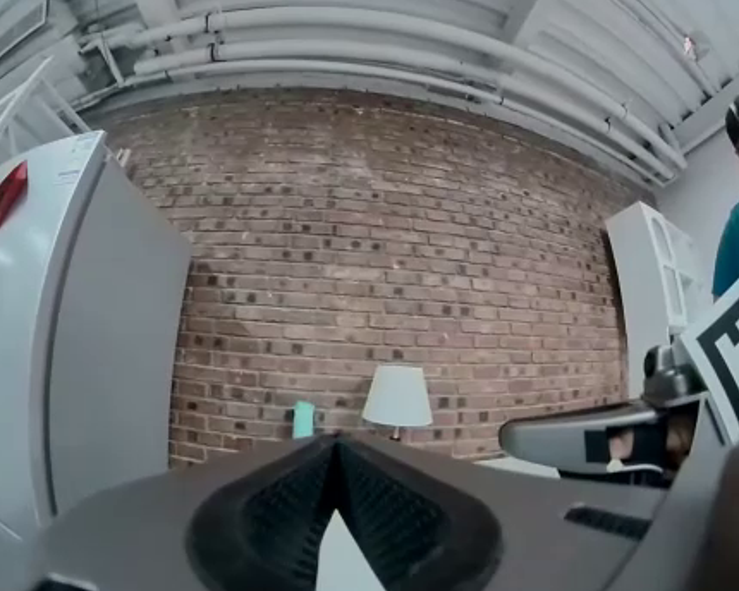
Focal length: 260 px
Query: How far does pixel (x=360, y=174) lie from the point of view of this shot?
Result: 108.4 cm
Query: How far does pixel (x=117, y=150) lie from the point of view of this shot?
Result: 89.8 cm
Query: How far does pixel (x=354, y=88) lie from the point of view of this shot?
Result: 124.9 cm
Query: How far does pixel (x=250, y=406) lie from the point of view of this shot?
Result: 77.2 cm
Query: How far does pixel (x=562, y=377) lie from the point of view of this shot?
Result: 103.8 cm
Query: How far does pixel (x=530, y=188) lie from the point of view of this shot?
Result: 128.5 cm
